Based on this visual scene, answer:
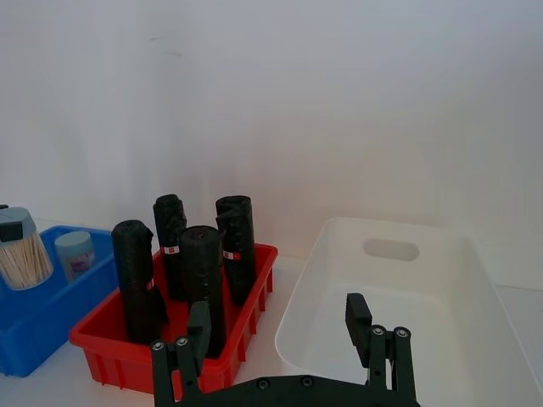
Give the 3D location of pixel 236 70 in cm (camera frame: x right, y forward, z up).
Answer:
(-5.3, 52.4, 21.0)

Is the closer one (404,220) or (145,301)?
(145,301)

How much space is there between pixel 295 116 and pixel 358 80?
10.6 cm

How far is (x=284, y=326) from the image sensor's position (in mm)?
303

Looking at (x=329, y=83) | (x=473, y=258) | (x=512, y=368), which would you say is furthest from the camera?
(x=329, y=83)

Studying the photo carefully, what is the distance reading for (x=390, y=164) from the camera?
0.506 metres

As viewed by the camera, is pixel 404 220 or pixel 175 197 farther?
pixel 404 220

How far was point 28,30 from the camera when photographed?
59.7cm

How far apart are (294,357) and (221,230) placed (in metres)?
0.176

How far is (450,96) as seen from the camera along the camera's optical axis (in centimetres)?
44.8

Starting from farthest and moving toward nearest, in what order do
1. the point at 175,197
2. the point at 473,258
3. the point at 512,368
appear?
1. the point at 175,197
2. the point at 473,258
3. the point at 512,368

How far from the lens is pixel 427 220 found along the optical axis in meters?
0.519

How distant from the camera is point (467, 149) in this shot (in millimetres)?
466

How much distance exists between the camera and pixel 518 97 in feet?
1.393

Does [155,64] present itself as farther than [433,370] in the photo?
Yes

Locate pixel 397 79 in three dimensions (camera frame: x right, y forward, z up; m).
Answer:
(0.176, 0.460, 0.173)

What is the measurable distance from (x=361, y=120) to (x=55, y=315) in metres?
0.485

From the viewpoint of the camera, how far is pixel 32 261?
1.225ft

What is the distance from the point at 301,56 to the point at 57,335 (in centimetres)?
49.6

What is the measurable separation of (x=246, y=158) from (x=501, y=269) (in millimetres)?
443

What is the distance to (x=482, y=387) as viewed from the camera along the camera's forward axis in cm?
32.0

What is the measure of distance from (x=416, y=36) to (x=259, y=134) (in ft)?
0.859

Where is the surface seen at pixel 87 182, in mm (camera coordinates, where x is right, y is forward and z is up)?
(-380, 692, 44)
